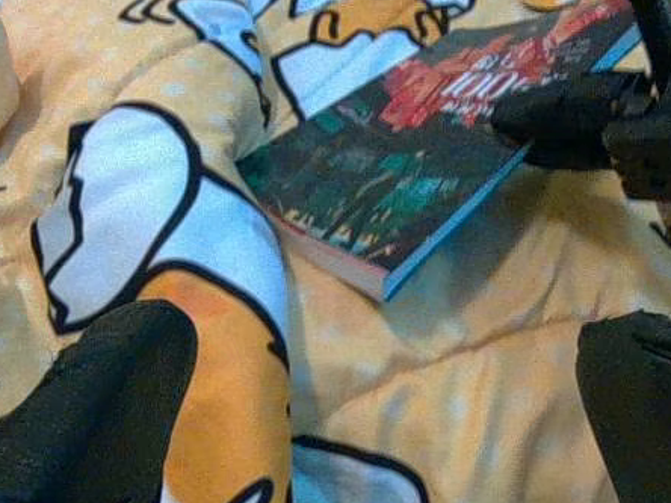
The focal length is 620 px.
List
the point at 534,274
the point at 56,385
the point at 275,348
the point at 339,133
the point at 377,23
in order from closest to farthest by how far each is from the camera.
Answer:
the point at 56,385 → the point at 275,348 → the point at 534,274 → the point at 339,133 → the point at 377,23

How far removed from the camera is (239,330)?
248mm

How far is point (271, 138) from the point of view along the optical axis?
366 millimetres

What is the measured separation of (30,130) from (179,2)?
4.62 inches

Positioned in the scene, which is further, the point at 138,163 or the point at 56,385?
the point at 138,163

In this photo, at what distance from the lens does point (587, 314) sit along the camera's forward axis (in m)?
0.284

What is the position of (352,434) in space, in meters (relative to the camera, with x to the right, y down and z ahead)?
(0.008, 0.081, 0.269)

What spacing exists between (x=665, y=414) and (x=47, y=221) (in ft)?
0.966

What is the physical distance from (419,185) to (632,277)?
11.1 centimetres

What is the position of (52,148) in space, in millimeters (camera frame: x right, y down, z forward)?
(-149, -54, 328)

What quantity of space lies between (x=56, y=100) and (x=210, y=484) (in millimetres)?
235

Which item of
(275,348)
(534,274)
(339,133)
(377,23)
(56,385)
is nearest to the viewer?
(56,385)

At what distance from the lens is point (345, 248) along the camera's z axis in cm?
27.5

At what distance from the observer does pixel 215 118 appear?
0.318 metres

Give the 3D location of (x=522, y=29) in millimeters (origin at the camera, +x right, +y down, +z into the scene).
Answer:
(109, -129, 368)

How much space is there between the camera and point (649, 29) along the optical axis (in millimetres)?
226

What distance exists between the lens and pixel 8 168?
33.4 cm

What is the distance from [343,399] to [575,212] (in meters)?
0.150

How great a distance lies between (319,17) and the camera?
0.443 m

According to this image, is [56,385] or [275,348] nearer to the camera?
[56,385]

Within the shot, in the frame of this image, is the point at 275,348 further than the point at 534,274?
No

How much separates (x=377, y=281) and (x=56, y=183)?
17.9 cm

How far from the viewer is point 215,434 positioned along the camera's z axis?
9.22 inches
